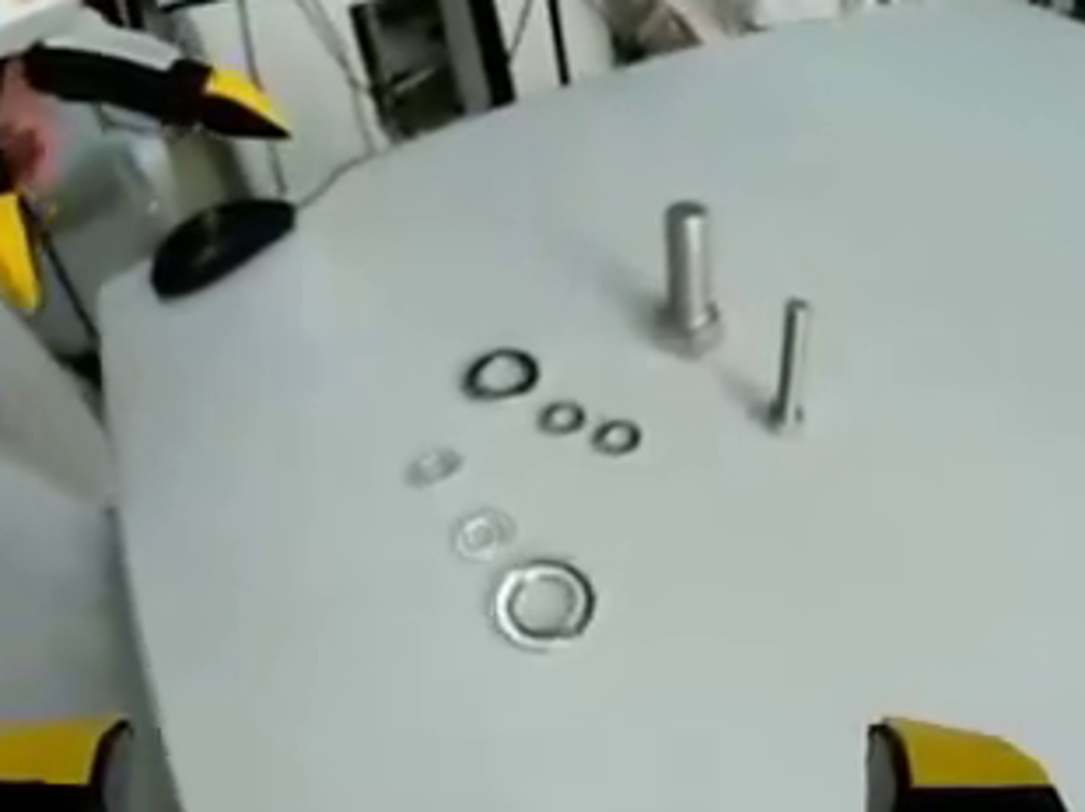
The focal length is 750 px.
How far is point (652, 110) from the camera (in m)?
0.52
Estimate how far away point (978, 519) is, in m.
0.22
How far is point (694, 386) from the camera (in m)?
0.30
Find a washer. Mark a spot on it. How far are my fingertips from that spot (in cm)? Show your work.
Where the fingertips would meet: pixel (485, 747), depth ≈ 12.5 cm
Washer: pixel (544, 603), depth ≈ 24.5 cm
Forward = object depth - fingertip depth = 24.5 - 12.5 = 12.0 cm
Right of the fingertips ≈ 2.3 cm
Down from the fingertips ≈ 0.5 cm
Straight-line distance = √(forward² + right² + down²) = √(12.0² + 2.3² + 0.5²) = 12.2 cm
